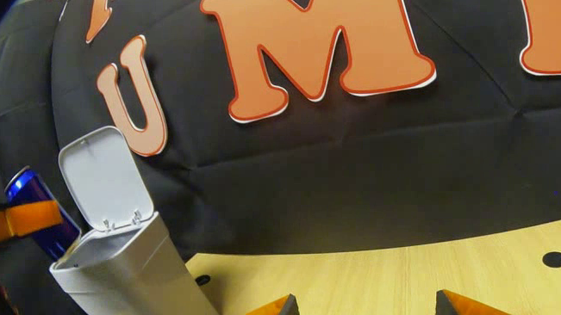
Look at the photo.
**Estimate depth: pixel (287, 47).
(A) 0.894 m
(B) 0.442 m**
(B)

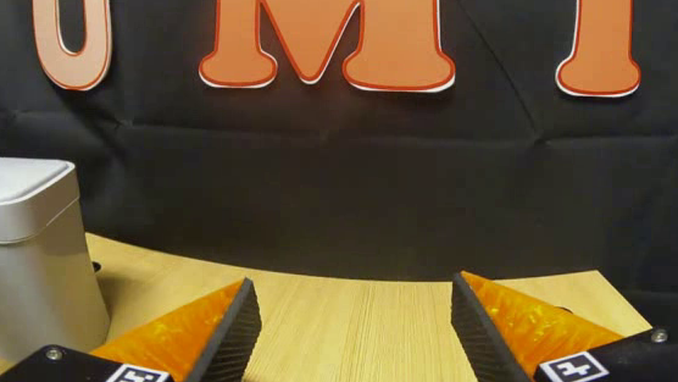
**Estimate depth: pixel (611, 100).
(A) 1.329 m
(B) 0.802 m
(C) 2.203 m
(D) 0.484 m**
(D)

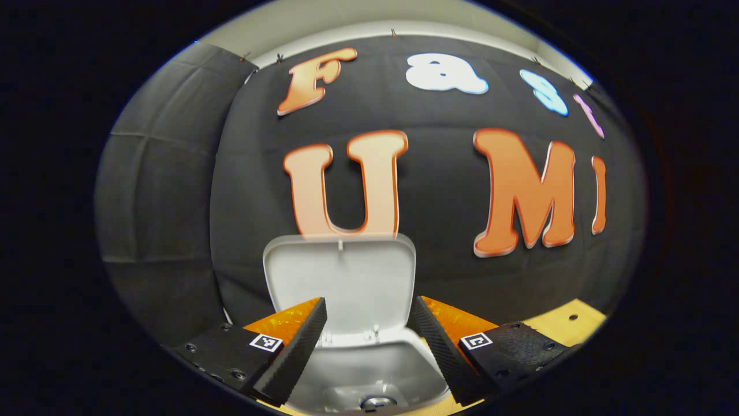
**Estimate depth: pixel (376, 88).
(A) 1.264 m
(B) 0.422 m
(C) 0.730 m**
(B)

